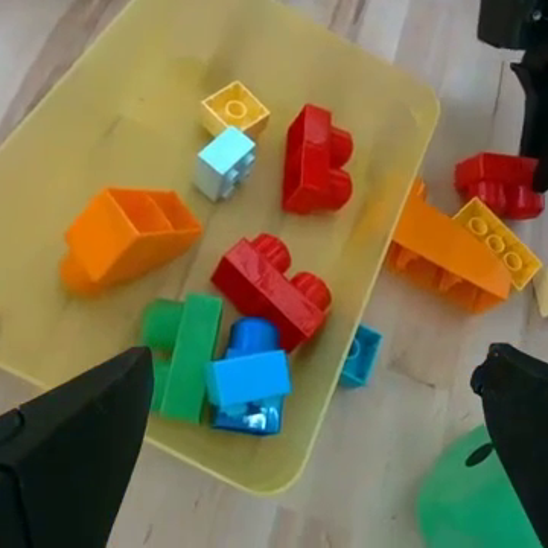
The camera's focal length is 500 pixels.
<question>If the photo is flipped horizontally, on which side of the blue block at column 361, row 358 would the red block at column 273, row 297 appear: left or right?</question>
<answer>Right.</answer>
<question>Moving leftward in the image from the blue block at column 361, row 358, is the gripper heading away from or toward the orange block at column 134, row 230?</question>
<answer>Toward.</answer>
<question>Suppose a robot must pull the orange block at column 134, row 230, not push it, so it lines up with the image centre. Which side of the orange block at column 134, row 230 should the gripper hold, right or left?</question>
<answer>Right.</answer>
